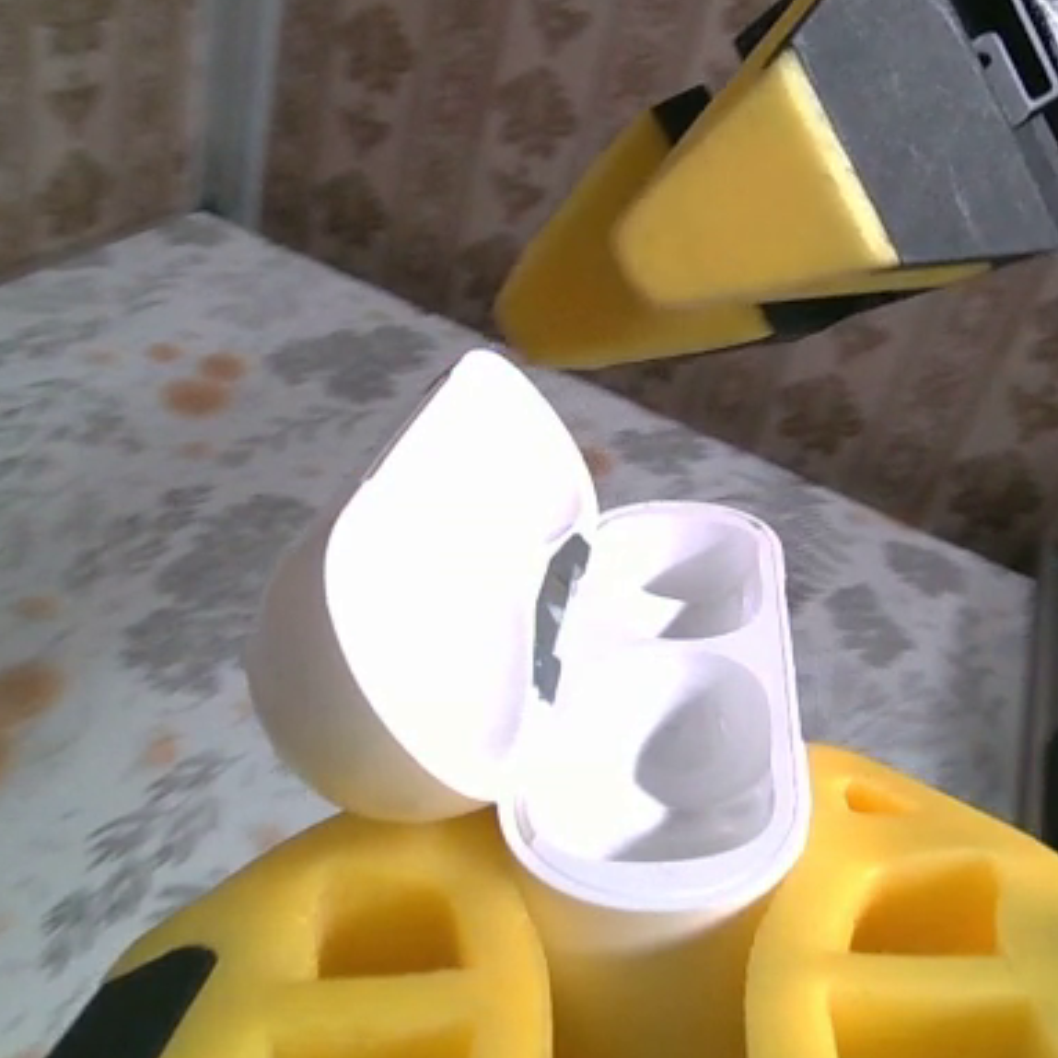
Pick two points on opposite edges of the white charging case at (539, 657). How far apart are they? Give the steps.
Physical size ≈ 3.7 cm
Endpoints: (322, 518), (808, 829)
Apparent size = √((808 − 322)² + (829 − 518)²) = 577 px
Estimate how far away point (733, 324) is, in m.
0.236
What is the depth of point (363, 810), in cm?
6.7
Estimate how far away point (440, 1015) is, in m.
0.057
